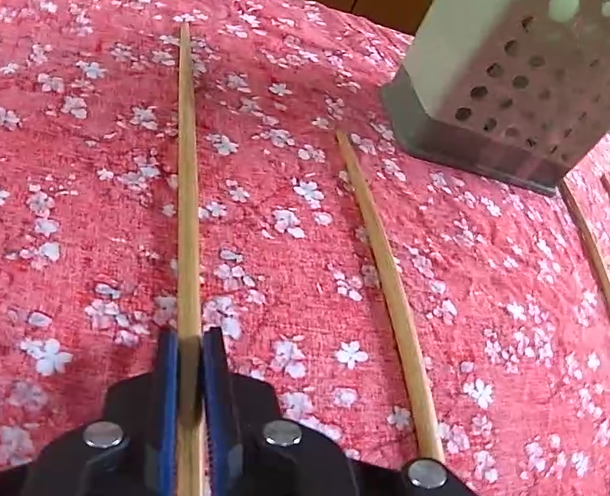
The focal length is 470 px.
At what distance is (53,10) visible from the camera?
0.20 m

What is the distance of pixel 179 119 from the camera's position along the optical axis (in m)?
0.18

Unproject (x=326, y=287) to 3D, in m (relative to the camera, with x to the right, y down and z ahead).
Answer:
(0.007, 0.013, 0.162)

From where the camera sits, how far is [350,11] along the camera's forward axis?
1349 mm

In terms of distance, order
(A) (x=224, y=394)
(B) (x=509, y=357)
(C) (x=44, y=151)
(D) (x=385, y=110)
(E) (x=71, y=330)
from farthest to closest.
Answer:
(D) (x=385, y=110) > (B) (x=509, y=357) > (C) (x=44, y=151) > (E) (x=71, y=330) > (A) (x=224, y=394)

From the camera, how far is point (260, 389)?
0.10 meters

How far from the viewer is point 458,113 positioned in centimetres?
21.6

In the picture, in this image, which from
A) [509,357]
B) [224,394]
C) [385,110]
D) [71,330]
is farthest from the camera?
[385,110]

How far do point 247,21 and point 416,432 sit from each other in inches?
9.00

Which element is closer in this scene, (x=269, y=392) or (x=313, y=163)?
(x=269, y=392)

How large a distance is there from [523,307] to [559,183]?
14.2cm

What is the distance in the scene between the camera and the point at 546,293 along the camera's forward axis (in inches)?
8.46

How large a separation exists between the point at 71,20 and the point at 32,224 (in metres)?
0.13

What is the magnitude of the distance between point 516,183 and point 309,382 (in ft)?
0.63

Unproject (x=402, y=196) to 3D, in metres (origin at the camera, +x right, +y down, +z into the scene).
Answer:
(0.045, -0.022, 0.209)

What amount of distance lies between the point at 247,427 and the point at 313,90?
186 millimetres

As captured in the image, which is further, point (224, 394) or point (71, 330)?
point (71, 330)

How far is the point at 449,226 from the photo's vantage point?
21.1 cm

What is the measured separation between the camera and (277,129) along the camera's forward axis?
0.670ft

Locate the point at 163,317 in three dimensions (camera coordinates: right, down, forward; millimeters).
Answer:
(-41, 21, 132)

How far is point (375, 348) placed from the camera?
0.512 feet

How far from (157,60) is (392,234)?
13.2 centimetres

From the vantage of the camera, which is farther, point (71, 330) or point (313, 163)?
point (313, 163)
